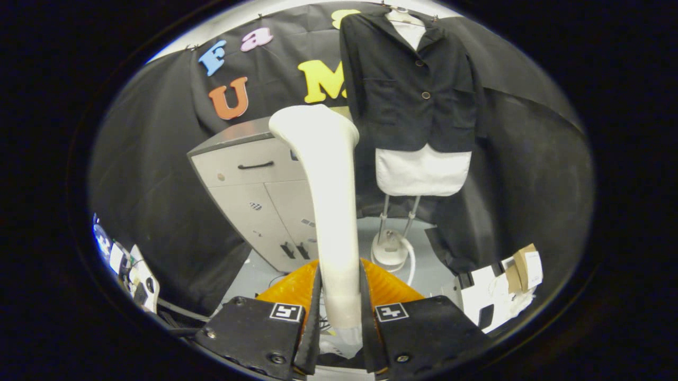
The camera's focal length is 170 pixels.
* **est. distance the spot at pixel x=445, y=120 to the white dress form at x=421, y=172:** 20.4 cm
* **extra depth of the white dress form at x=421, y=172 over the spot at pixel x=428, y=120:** 9.6 cm
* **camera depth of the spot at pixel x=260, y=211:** 53.4 cm
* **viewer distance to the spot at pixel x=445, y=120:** 38.6 cm
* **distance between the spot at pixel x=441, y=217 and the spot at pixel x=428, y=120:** 104.1 cm
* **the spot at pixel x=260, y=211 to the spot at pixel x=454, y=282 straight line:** 75.4 cm
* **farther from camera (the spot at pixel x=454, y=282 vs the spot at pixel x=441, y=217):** The spot at pixel x=441, y=217
